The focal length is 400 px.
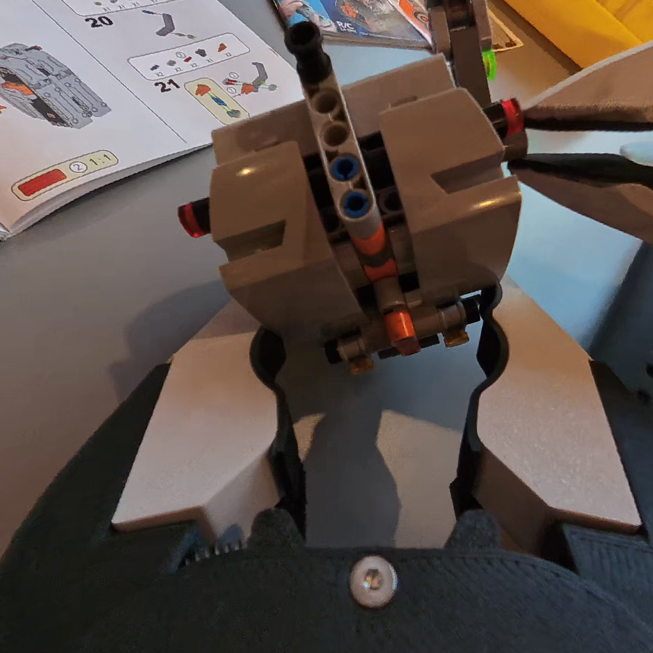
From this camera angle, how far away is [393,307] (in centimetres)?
10.1

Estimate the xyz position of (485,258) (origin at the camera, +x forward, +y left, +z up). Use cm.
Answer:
(8.7, -3.7, 1.6)

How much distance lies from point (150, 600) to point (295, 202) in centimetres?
6.6

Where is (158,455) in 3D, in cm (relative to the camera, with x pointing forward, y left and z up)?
(7.7, 2.8, -2.2)

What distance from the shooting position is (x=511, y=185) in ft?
0.235

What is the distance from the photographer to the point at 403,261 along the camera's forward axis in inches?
3.49

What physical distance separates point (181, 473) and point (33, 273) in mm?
139

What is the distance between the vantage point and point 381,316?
108 millimetres

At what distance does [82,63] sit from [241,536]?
241 mm

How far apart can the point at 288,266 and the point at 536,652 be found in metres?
0.069

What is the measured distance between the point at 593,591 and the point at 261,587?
0.041 m

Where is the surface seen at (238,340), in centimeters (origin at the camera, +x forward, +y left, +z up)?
(10.2, 2.0, -0.2)

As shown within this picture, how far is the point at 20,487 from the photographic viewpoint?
14.6cm

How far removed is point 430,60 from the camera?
0.263 ft

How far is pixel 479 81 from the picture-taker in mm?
94

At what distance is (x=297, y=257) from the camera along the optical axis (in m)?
0.081

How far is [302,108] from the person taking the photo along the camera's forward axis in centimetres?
8.7
